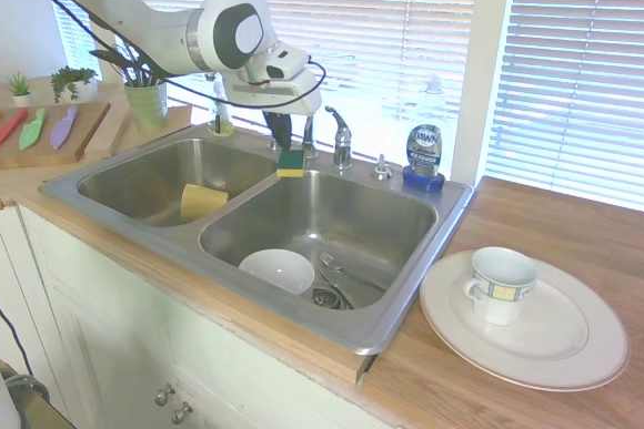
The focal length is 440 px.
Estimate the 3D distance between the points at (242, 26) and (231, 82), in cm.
19.8
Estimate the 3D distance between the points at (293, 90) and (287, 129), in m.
0.12
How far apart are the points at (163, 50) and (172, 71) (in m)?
0.04
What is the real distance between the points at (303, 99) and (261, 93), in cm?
9.5
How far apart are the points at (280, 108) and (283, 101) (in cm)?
1.9
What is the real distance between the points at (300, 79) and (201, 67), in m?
0.16
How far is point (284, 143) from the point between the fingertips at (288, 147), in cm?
2.4
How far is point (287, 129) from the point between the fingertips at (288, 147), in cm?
5.2
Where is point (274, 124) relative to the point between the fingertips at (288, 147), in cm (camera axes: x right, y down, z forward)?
-2.5, -4.2, -4.1
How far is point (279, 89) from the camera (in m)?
0.74
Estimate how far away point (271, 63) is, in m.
0.70
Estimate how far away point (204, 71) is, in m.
0.64
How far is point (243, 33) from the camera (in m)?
0.62
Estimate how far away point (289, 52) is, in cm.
72.0
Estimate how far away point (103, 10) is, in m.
0.54
